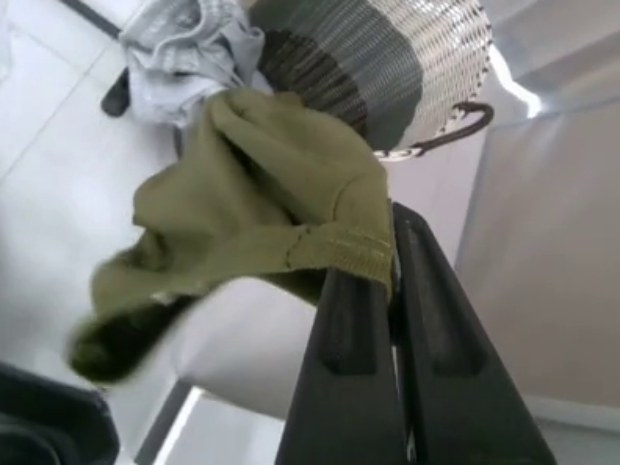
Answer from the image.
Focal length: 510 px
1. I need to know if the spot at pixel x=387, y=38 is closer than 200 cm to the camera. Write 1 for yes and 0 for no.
1
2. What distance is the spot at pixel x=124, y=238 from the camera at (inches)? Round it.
Close to 36 in.
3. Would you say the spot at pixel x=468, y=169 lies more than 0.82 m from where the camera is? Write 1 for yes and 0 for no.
1
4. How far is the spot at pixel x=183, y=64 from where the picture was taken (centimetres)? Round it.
It's 53 cm away.
